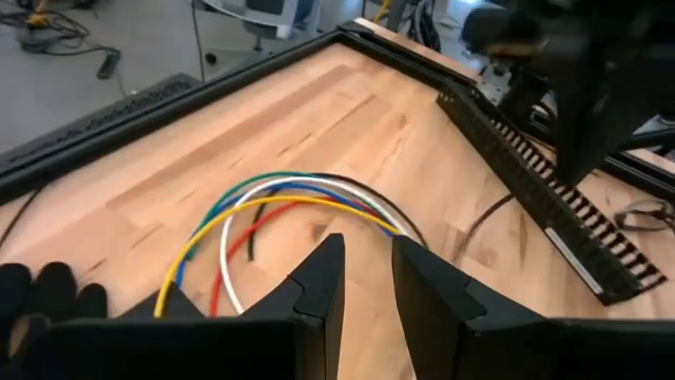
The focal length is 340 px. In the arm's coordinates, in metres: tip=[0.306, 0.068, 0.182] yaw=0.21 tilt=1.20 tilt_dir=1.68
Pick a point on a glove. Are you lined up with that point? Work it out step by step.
Glove: at (43, 302)
Going straight down, the gripper lands: below the picture
Gap right in the picture ≈ -0.177 m
Gap up in the picture ≈ 0.054 m
Picture right, in the arm's axes = (cos(yaw), sin(yaw)) = (cos(0.21), sin(0.21)) = (0.978, 0.208)
Picture up, in the arm's axes = (-sin(yaw), cos(yaw)) = (-0.208, 0.978)
Move = gap right × picture right + gap up × picture up = -0.177 × (0.978, 0.208) + 0.054 × (-0.208, 0.978) = (-0.184, 0.016) m
New position = tip + move = (0.306, 0.068) + (-0.184, 0.016) = (0.122, 0.084) m
Distance to move = √((-0.184)² + 0.016²) = 0.185 m
Lined up (within 0.02 m)? 0.185 ≥ 0.02, so no
